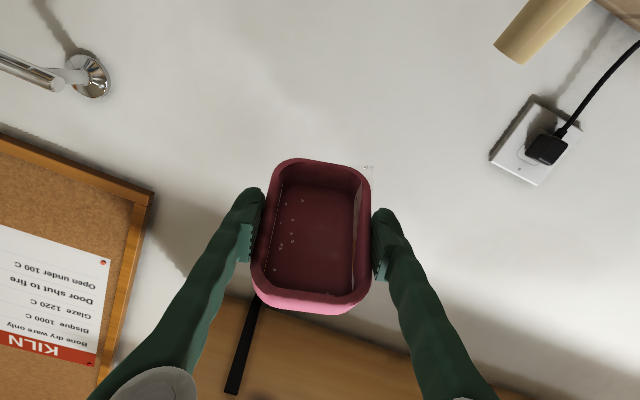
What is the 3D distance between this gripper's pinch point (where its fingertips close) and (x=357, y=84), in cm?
22.2

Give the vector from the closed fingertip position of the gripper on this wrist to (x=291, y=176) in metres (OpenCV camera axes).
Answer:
(-0.019, -0.032, 0.025)

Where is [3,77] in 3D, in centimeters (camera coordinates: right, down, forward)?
(-38.3, -14.8, 32.3)

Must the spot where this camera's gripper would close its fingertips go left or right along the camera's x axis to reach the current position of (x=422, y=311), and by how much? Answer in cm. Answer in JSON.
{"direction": "right", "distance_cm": 4.2}

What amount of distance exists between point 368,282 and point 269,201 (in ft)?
0.252

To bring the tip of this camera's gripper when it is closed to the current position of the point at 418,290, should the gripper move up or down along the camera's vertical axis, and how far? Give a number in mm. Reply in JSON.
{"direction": "down", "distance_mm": 24}

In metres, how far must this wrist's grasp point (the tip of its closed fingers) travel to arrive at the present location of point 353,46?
0.238

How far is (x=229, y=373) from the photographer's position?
0.349 m

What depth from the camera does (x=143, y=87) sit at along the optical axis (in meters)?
0.328

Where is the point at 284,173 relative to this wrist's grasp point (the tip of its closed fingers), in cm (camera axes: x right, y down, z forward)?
(-2.3, -3.3, 1.4)

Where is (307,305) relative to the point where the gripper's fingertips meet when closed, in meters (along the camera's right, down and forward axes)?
(-0.005, 0.043, -0.032)

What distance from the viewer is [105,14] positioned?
0.297m

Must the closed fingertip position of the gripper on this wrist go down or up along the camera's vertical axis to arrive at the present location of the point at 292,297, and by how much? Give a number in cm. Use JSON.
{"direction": "down", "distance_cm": 3.7}

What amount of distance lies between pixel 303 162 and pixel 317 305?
0.318 ft

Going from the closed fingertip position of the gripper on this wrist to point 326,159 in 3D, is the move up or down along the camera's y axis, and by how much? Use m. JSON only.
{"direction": "up", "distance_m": 0.070}

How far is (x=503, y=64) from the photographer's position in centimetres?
31.8

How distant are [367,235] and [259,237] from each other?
66 millimetres

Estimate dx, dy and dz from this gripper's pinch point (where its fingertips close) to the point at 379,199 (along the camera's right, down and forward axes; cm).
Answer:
(8.9, -1.5, 21.2)

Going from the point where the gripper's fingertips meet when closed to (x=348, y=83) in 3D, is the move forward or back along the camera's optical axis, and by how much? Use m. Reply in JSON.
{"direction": "forward", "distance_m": 0.150}

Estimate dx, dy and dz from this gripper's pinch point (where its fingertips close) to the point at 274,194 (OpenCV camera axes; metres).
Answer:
(-0.027, -0.018, -0.004)
